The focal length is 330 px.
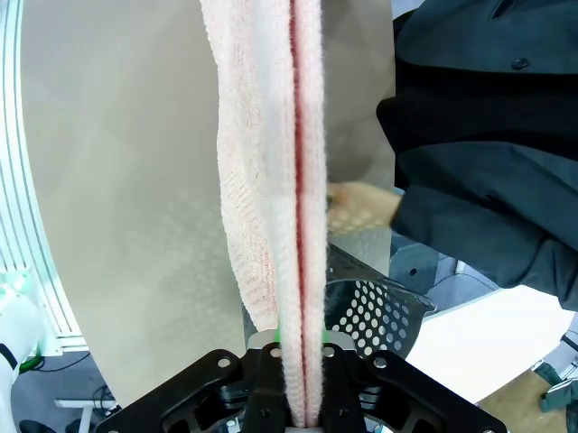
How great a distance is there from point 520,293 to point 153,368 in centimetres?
104.5

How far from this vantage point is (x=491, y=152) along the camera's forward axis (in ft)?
1.149

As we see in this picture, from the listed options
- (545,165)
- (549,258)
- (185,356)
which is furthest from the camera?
(185,356)

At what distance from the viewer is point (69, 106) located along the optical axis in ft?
1.228

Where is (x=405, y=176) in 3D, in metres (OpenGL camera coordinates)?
(0.198, 0.079, -0.533)

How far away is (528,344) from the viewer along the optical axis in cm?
101.8

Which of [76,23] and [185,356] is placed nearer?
[76,23]

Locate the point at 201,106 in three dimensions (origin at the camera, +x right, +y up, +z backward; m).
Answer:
(-0.125, 0.164, -0.434)

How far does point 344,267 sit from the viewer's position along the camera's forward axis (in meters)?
0.375

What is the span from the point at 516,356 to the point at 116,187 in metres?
1.425

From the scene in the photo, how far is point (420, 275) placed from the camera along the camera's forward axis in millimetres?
1279

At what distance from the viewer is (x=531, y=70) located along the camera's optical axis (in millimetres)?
272

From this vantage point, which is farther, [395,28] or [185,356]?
[185,356]

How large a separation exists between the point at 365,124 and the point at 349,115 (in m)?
0.032

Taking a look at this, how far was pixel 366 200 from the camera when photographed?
0.443 meters

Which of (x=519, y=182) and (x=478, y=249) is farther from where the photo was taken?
(x=478, y=249)

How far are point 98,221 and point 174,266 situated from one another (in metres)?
0.141

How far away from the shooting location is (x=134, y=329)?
1.679 ft

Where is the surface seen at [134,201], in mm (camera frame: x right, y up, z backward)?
(-231, 31, -448)

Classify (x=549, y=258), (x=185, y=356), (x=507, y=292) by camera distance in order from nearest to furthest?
(x=549, y=258), (x=185, y=356), (x=507, y=292)

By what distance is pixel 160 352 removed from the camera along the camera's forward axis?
54.0 cm

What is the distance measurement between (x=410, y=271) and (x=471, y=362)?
1.517 feet

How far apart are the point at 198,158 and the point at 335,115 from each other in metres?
0.220
